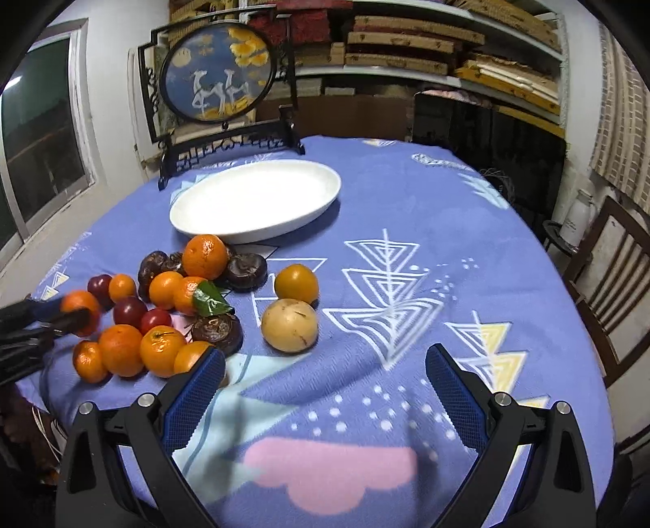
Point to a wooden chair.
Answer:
(609, 280)

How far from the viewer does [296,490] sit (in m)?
0.099

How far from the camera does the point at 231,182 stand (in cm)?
41.4

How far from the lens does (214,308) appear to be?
0.185 meters

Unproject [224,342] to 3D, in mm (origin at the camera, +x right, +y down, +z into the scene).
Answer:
(-77, 49, 172)

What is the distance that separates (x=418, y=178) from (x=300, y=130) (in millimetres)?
1053

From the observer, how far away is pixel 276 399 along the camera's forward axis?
0.464 feet

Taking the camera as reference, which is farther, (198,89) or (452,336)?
(198,89)

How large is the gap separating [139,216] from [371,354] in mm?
499

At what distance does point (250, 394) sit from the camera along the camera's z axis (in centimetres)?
13.8

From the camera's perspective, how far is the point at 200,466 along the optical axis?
0.338 feet

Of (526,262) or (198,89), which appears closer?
(526,262)

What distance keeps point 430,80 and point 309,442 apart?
149.4 cm

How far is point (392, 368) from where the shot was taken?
0.166 m

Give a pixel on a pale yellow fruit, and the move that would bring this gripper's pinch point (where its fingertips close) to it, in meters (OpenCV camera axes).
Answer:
[289, 324], offset (-0.027, -0.003, 0.041)

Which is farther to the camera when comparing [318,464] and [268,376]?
[268,376]

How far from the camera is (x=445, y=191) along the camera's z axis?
0.388 metres

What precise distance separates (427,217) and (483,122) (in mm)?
1133

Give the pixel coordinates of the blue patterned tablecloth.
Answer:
(406, 227)

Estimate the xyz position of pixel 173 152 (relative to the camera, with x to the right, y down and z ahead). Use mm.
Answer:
(-407, -329, 513)

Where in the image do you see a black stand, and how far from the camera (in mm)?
(221, 76), 439 mm
